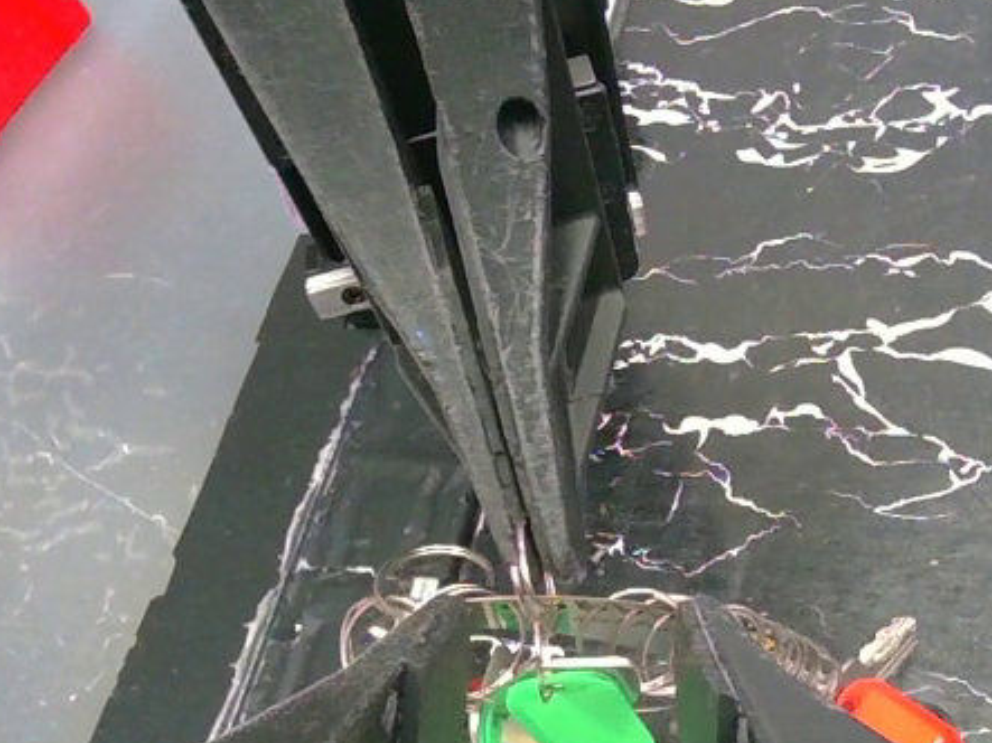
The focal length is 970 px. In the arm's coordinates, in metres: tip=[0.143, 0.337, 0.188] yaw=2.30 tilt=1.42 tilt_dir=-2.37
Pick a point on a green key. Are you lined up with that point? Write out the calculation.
Green key: at (572, 703)
Going straight down, the gripper lands at: (625, 709)
Gap right in the picture ≈ -0.009 m
Gap up in the picture ≈ 0.001 m
Picture right, in the arm's axes = (cos(yaw), sin(yaw)) = (cos(2.30), sin(2.30)) = (-0.666, 0.746)
Picture up, in the arm's axes = (-sin(yaw), cos(yaw)) = (-0.746, -0.666)
Move = gap right × picture right + gap up × picture up = -0.009 × (-0.666, 0.746) + 0.001 × (-0.746, -0.666) = (0.005, -0.007) m
New position = tip + move = (0.143, 0.337) + (0.005, -0.007) = (0.148, 0.330) m
Length of the move = √(0.005² + (-0.007)²) = 0.009 m
Lined up (within 0.02 m)? 0.009 < 0.02, so yes
